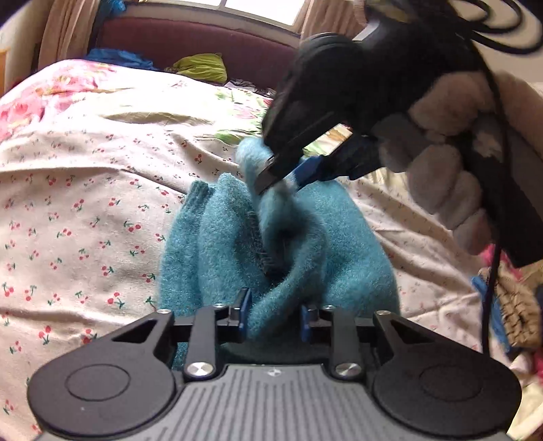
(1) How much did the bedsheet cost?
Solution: I can't tell the bedsheet's price from a photo.
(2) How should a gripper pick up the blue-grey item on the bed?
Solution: Pinch a raised fold of the soft fabric and lift slowly, without catching the sheet underneath.
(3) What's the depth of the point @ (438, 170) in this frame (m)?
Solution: The point @ (438, 170) is at a depth of 0.092 metres.
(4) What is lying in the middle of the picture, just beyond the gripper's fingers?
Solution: A soft, folded blue-grey fabric item
